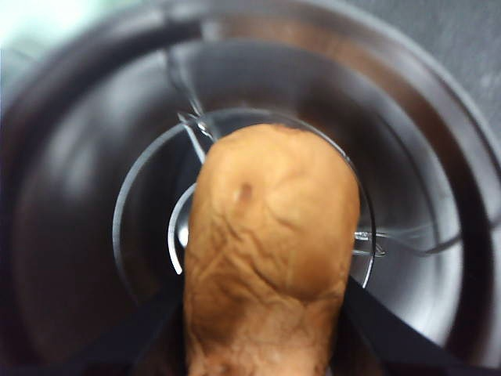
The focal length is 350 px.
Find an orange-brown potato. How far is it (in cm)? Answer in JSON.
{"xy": [270, 244], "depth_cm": 8.5}
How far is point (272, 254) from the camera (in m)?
0.084
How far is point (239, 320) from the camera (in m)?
0.080
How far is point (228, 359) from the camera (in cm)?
8.0
